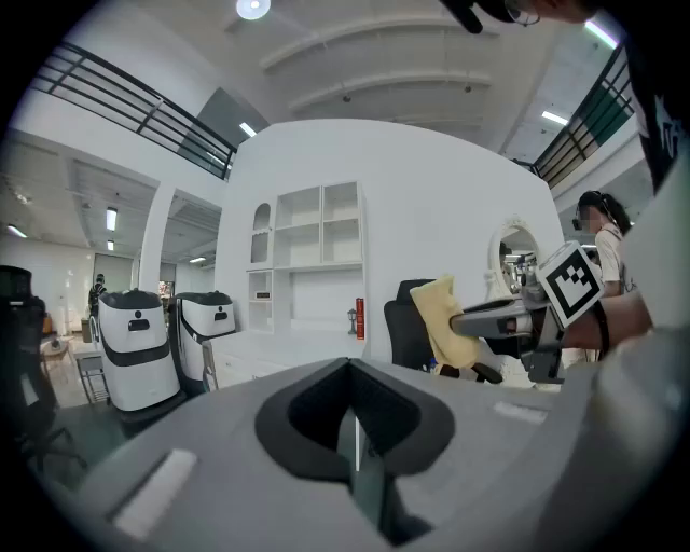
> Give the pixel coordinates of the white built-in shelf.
(312, 253)
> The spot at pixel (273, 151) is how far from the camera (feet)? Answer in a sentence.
The spot at pixel (273, 151) sits about 5.5 ft away.
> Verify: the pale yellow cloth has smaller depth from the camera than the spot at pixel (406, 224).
yes
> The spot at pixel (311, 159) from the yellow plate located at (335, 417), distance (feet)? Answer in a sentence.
I can't see the yellow plate here.
